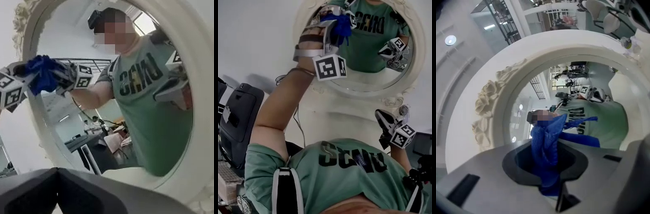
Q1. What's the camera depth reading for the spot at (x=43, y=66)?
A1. 33 centimeters

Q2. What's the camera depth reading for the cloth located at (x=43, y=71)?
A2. 34 centimeters

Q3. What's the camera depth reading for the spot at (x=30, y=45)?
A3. 33 centimeters

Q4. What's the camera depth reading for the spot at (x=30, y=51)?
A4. 34 centimeters

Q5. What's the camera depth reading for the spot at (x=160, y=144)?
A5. 56 centimeters

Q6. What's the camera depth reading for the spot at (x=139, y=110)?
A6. 60 centimeters

